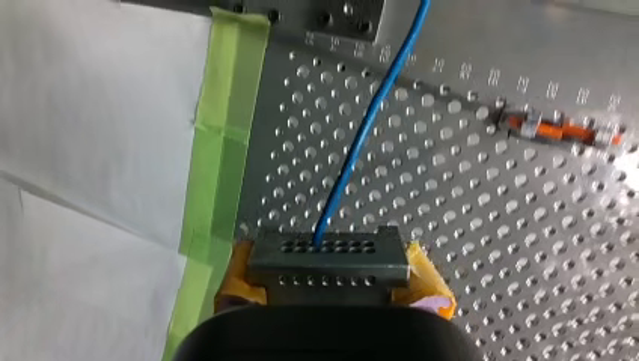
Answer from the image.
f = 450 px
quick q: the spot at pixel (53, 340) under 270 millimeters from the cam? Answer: No
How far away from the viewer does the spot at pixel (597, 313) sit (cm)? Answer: 33.9 centimeters
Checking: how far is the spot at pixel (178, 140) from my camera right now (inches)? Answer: 15.7 inches
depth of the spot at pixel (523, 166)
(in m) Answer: 0.330 meters
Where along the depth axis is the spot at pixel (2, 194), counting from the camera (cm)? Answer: 47.0 centimeters
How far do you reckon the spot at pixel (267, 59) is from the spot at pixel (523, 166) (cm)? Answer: 21.2 centimeters
